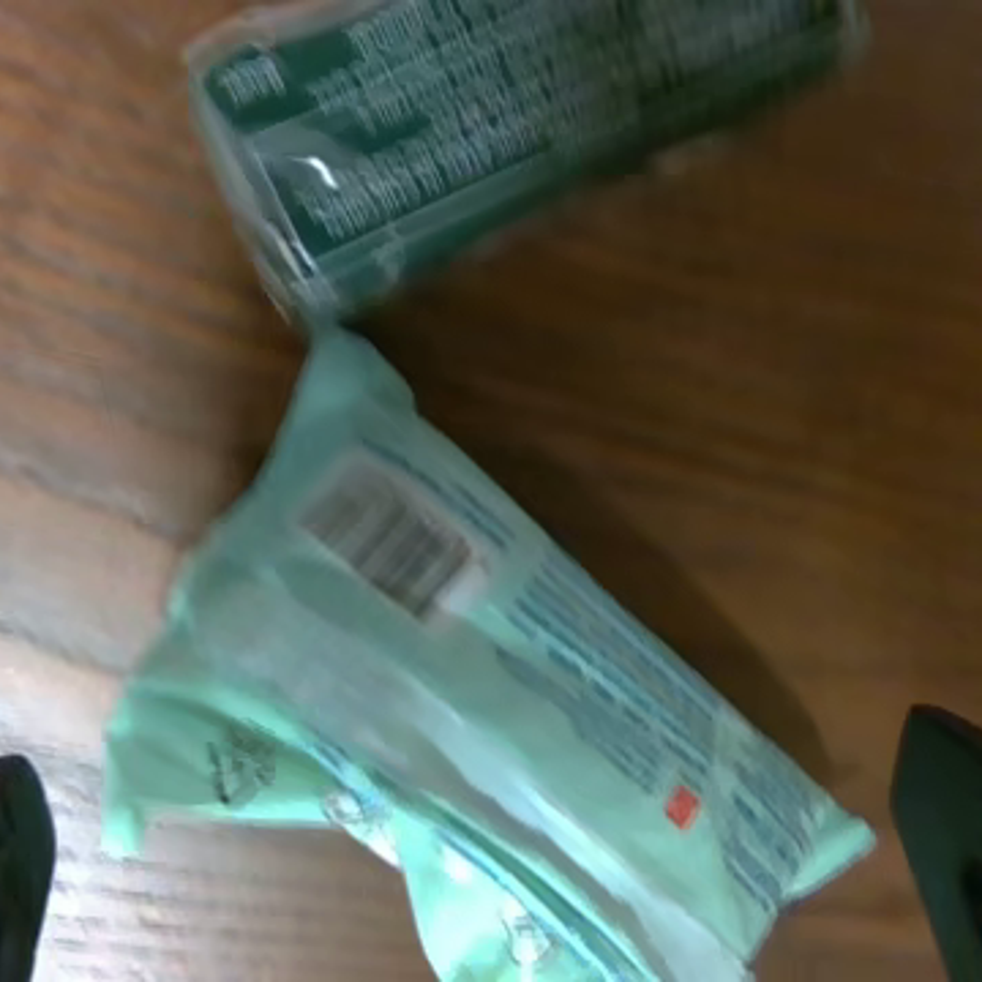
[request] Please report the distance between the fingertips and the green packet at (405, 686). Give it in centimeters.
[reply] about 2.7 centimeters
